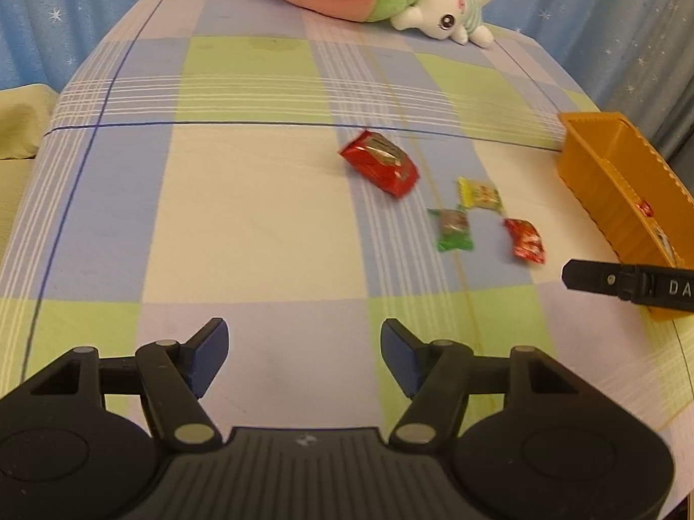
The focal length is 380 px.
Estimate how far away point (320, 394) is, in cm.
20.3
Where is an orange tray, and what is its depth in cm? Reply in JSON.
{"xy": [623, 174], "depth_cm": 38.8}
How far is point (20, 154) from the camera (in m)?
0.683
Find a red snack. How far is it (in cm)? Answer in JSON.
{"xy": [384, 163], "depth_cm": 28.6}
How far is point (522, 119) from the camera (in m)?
0.411
